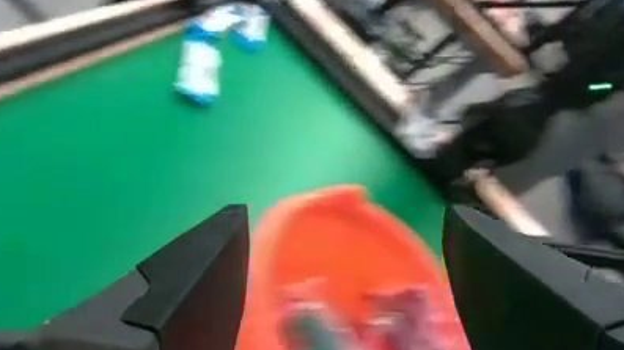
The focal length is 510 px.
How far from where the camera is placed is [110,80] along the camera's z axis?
1.456 feet

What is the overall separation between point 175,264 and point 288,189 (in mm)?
439

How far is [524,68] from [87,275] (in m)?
1.57

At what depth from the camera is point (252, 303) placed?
0.773 ft

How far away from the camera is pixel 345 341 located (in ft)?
1.07

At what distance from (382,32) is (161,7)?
243.5 cm

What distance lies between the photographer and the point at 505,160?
67.4 cm

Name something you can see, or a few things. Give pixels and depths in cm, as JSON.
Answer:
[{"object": "orange bucket", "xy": [343, 313], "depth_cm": 35.5}]

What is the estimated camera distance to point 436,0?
1.59 m

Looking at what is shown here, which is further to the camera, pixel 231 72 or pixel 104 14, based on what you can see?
pixel 231 72

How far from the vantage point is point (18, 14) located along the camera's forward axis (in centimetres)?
156.1

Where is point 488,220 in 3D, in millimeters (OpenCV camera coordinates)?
(34, 9, 99)

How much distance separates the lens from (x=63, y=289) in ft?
1.05

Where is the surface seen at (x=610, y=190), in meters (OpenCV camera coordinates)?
(1.412, 0.073, 2.419)

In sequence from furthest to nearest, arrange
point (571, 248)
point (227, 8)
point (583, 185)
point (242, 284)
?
point (583, 185), point (571, 248), point (227, 8), point (242, 284)

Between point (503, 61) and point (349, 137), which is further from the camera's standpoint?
point (503, 61)

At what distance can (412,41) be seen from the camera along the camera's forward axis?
3053mm

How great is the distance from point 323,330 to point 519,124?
1.403 ft
